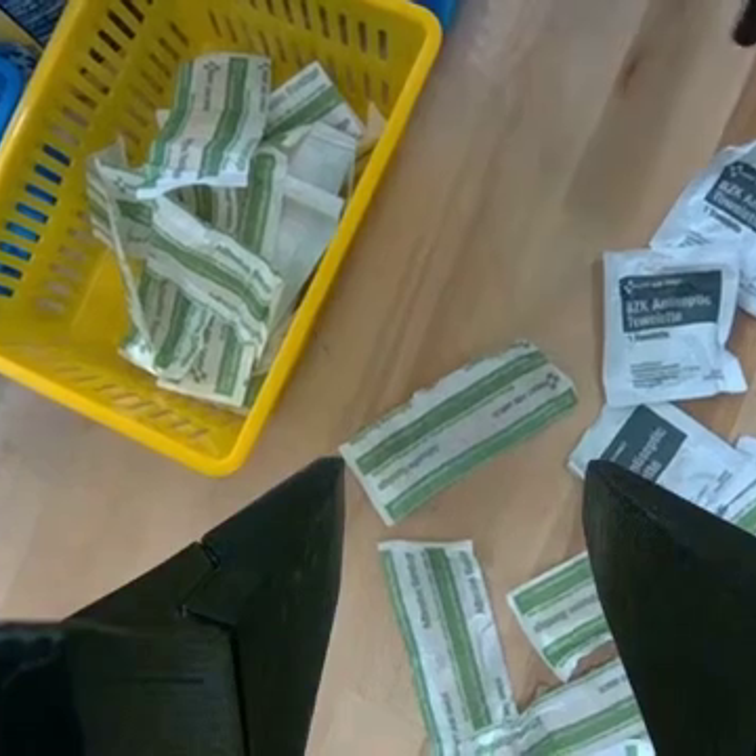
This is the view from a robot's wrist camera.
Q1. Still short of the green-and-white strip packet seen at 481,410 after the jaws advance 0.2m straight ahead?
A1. nope

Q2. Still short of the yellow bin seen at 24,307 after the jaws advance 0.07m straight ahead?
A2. yep

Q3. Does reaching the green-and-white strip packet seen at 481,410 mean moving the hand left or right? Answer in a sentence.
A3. To reach the green-and-white strip packet seen at 481,410, the hand has to go right.

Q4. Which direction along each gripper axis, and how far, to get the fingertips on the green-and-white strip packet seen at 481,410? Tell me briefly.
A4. Move the gripper 0.015m right, 0.038m down and 0.131m forward.

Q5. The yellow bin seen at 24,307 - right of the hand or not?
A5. nope

